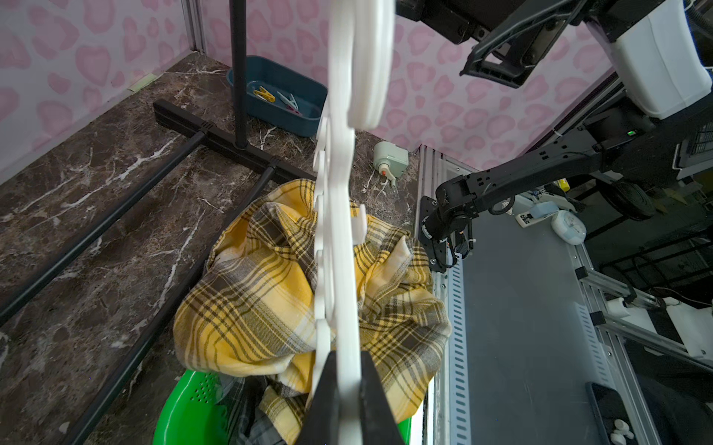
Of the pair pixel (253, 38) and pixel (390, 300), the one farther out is pixel (253, 38).
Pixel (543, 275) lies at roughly 67 centimetres from the camera.
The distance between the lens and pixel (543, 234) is 76 centimetres.
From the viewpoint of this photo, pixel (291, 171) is 53 centimetres away.
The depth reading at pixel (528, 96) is 64 centimetres.
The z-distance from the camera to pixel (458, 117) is 72 centimetres.
